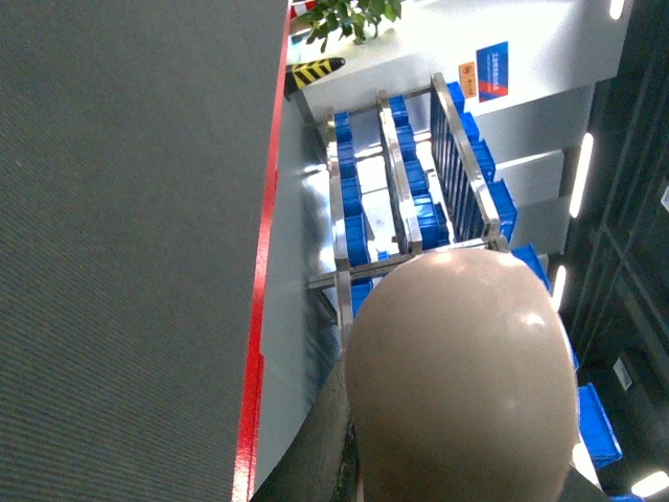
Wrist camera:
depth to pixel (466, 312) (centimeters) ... 6.2
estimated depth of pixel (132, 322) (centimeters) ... 21.8
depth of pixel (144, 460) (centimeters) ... 20.2
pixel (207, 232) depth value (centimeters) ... 31.6
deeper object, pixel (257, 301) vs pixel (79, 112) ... pixel (257, 301)
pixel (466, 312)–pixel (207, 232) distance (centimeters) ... 28.2
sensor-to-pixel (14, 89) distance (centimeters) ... 19.1
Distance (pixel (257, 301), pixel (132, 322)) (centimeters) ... 16.5
